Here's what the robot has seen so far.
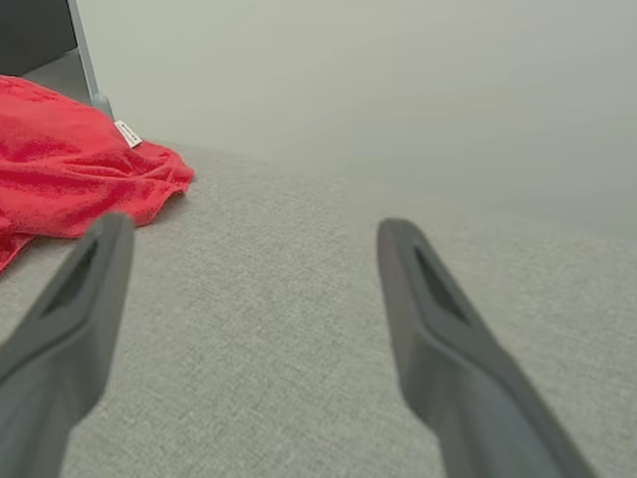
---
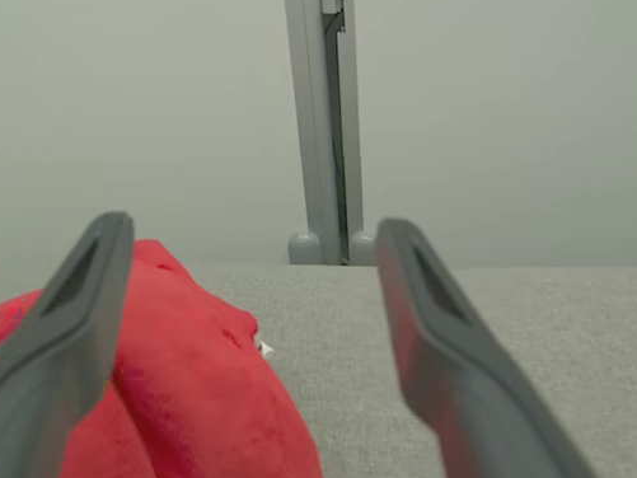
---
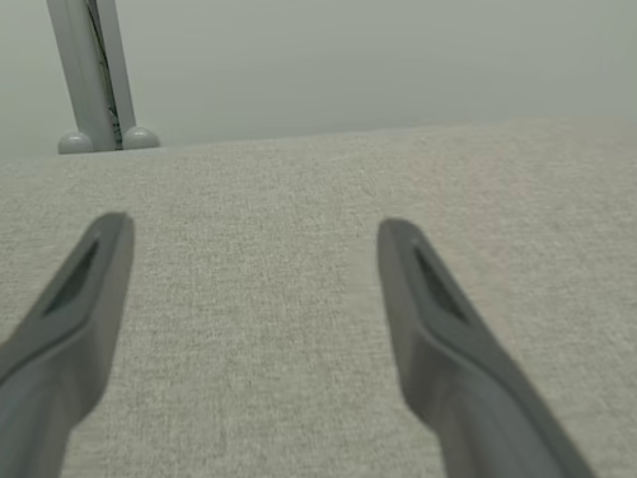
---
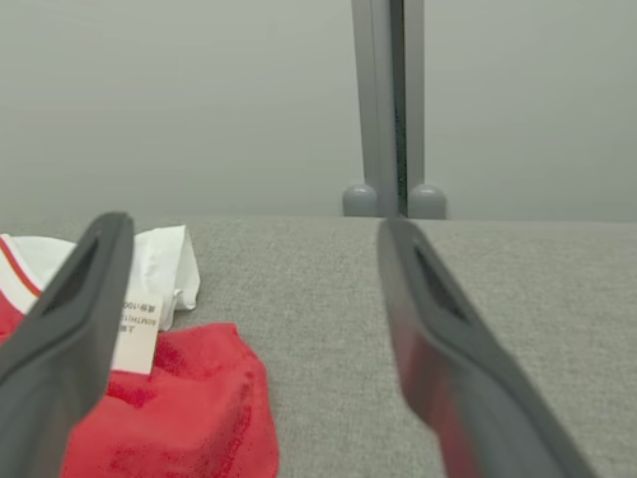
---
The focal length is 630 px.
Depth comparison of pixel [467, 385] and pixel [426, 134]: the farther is pixel [426, 134].
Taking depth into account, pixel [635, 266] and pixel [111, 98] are 22 in apart.
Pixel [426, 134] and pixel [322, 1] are 7 in apart.
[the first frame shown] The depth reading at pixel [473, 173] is 27 in.
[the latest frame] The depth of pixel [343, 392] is 10 in.
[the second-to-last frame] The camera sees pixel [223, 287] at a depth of 10 in.
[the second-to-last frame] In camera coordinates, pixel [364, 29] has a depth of 24 in.
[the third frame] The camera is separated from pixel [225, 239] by 11 in.
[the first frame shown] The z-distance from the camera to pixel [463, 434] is 3 in.
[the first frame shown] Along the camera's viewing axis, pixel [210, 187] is 17 in out.
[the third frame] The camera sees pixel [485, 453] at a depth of 3 in.
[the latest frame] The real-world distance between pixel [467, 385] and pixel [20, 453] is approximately 2 in.
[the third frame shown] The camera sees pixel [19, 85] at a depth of 24 in.
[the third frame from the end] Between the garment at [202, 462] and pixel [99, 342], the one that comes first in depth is pixel [99, 342].
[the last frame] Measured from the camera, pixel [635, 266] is 13 in away.
